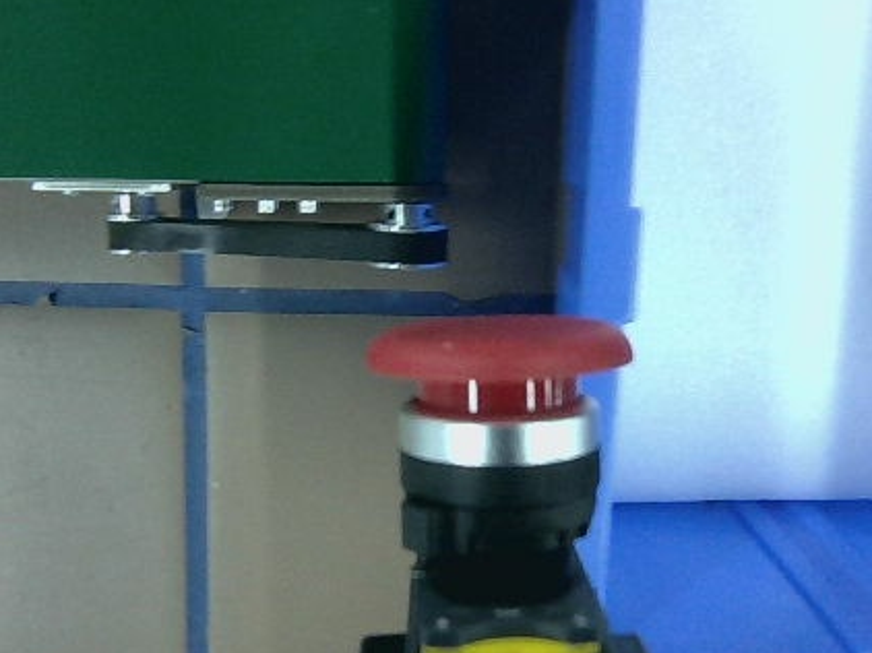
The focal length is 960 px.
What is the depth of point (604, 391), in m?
0.248
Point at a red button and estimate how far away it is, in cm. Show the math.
Pixel: (478, 366)
Endpoints: (372, 367), (608, 367)
Size in the image = 608 - 372 = 236 px
Actual size ~ 3.6 cm
Depth = focal length * actual size / size in the image = 960 * 3.6 / 236 = 14.6 cm
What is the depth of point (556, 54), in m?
0.369
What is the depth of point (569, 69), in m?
0.370
